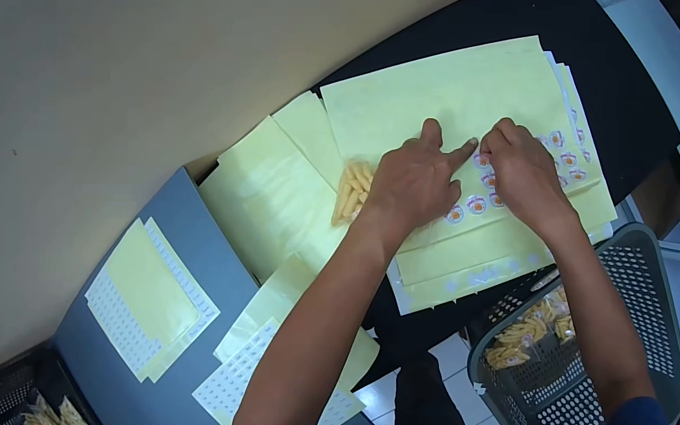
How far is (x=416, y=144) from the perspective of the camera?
0.376 m

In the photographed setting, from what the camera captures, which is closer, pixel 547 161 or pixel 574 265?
pixel 574 265

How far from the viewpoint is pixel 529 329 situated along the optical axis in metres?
0.673

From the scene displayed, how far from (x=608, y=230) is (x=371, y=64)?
1.319 feet

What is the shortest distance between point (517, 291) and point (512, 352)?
258 mm

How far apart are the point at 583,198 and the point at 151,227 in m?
0.588

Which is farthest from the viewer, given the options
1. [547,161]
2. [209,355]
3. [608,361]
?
[209,355]

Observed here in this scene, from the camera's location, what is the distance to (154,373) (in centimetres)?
42.2

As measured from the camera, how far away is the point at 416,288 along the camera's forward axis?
417 mm

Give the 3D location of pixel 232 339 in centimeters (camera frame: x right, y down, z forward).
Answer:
(-14.3, 15.9, 40.2)

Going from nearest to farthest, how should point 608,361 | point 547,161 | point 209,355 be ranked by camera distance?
point 608,361, point 547,161, point 209,355

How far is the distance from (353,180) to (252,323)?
0.216 meters

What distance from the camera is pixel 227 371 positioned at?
1.326 ft

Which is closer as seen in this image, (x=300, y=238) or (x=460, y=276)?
(x=460, y=276)

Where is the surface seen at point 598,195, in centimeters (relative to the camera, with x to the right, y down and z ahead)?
(35.3, -3.0, 37.1)

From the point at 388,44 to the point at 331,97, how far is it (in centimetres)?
10.9

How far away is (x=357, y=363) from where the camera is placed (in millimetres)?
390

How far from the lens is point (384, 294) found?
43.5 centimetres

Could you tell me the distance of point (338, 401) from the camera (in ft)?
1.242

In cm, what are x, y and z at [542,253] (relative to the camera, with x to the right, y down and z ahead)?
(26.1, 5.1, 38.4)

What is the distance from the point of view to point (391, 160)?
0.379 m

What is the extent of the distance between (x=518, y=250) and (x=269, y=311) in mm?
321
